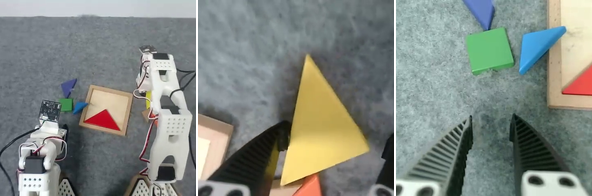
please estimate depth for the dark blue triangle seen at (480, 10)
16.5 centimetres.
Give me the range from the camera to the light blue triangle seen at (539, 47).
14.7 centimetres.
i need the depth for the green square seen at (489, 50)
15.4 centimetres.
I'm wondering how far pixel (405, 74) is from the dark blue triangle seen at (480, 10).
8.8 centimetres.
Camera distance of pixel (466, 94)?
15.8 centimetres.
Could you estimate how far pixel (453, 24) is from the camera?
17.4 centimetres.
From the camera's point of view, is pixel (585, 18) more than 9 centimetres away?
Yes.
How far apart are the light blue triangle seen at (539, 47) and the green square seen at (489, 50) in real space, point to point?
4.0 centimetres.
